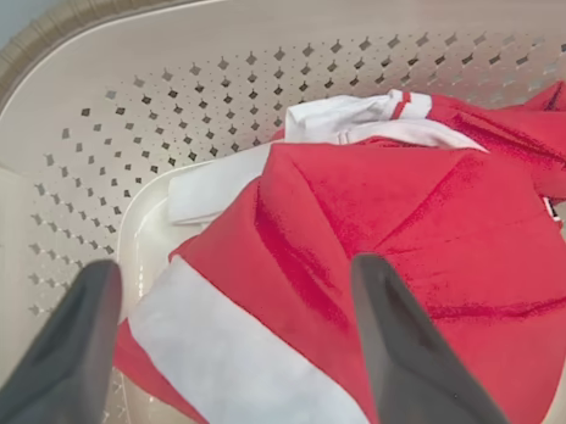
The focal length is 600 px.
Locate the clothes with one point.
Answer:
[425, 255]

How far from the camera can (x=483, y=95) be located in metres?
0.268

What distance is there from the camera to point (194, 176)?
0.298m

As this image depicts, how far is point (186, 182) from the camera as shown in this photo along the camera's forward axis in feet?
0.977

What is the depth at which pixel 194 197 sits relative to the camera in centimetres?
29.5

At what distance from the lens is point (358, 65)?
0.820 feet

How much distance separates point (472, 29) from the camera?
0.237m
